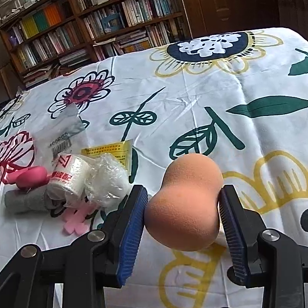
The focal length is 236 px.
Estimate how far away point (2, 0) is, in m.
1.347
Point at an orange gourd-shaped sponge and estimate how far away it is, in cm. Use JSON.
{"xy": [188, 201], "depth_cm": 10.2}
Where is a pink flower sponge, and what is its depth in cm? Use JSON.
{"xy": [77, 220], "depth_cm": 19.6}
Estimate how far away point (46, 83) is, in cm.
52.8
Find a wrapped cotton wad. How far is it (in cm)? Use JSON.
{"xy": [107, 185], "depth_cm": 18.8}
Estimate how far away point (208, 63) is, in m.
0.367
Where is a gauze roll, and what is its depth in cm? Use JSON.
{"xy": [69, 174], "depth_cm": 19.9}
